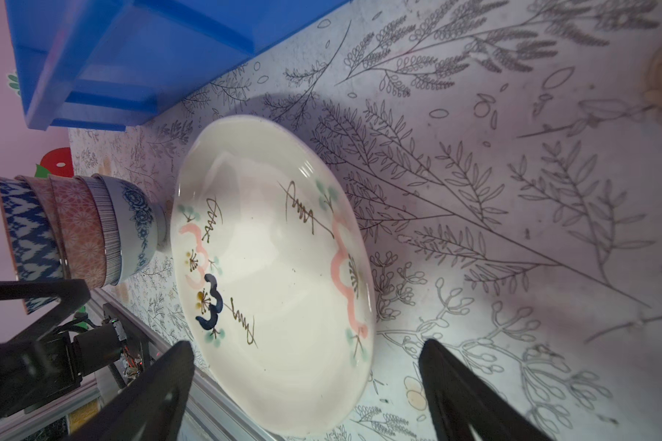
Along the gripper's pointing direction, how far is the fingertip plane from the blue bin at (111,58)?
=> Looks like 12 centimeters.
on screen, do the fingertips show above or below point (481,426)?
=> The fingertips appear above point (481,426) in the picture.
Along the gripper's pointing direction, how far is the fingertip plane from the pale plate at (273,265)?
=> Looks like 8 centimeters.
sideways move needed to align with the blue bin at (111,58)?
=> That's 12 centimeters to the left.
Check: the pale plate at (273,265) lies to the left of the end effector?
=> Yes.
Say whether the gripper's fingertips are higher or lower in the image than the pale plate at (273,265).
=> The gripper's fingertips are lower in the image.
